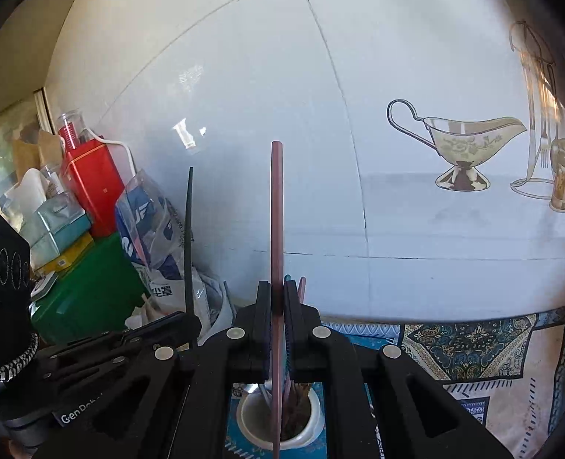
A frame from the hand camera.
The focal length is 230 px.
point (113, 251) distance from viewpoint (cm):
33.8
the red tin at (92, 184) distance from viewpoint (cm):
30.9
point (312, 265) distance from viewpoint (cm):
28.2
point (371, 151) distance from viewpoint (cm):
17.3
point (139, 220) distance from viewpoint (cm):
21.9
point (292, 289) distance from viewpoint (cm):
10.8
